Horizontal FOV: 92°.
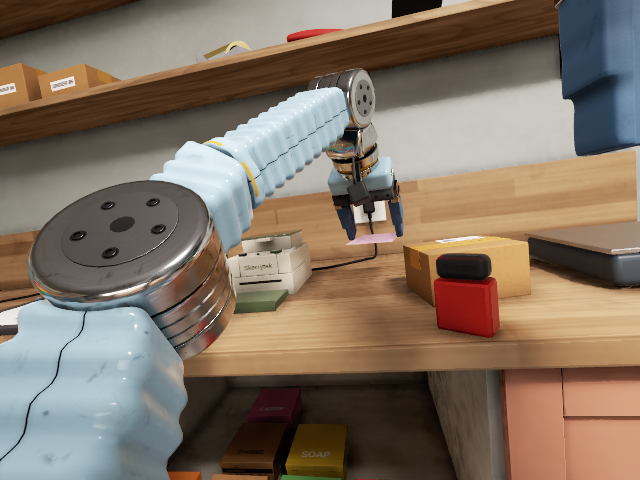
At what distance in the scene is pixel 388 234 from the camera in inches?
22.47

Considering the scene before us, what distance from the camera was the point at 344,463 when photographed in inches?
23.03

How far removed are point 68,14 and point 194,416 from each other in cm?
119.8

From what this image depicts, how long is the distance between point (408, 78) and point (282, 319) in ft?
2.299

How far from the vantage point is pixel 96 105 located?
2.620 ft

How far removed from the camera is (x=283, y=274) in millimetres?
540

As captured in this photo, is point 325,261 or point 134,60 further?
point 134,60

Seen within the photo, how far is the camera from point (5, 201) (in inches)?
41.37

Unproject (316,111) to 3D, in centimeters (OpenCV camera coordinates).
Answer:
(-0.4, -13.7, 32.6)

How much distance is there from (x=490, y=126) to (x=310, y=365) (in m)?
0.754

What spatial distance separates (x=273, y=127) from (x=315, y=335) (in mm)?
229

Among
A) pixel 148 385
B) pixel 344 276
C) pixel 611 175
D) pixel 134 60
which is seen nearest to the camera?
pixel 148 385

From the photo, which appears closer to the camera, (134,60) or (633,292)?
(633,292)

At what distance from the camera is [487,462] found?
35.9cm

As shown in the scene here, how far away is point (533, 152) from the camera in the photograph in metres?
0.763

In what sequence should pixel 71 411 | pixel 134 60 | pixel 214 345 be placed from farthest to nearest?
pixel 134 60
pixel 214 345
pixel 71 411

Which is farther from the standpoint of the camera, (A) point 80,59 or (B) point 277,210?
(A) point 80,59

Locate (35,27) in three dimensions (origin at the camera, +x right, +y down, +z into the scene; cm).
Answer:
(-87.3, -65.2, 94.2)

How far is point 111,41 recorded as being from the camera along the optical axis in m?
0.917

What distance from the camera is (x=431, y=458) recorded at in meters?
0.613

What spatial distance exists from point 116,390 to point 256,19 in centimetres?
97.9

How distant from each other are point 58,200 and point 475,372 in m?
1.267

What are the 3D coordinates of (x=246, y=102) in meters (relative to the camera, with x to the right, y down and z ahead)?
(-0.208, -0.390, 0.870)
